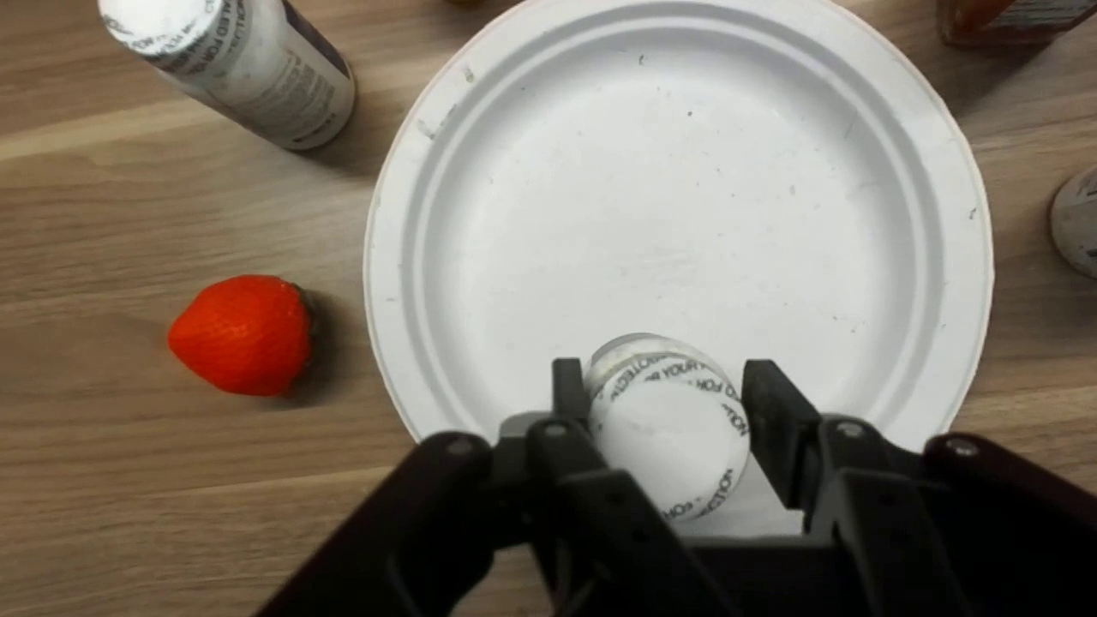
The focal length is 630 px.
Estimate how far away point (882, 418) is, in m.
0.21
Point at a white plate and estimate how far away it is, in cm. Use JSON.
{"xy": [683, 172], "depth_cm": 23.9}
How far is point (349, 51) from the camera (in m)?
0.26
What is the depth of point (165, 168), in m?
0.27
